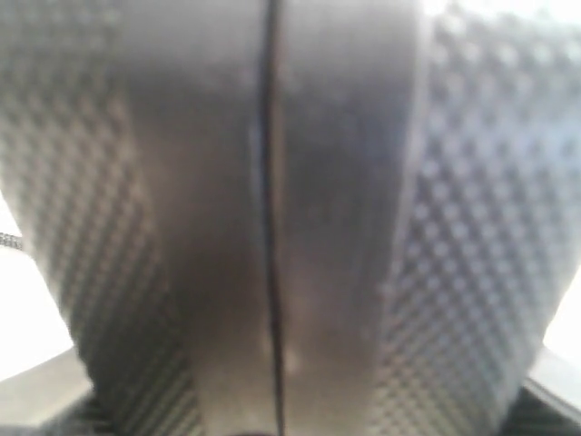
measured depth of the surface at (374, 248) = 2 inches
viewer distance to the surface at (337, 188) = 2 inches
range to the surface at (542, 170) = 2 inches
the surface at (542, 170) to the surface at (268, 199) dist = 1 inch
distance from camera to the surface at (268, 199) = 2 inches
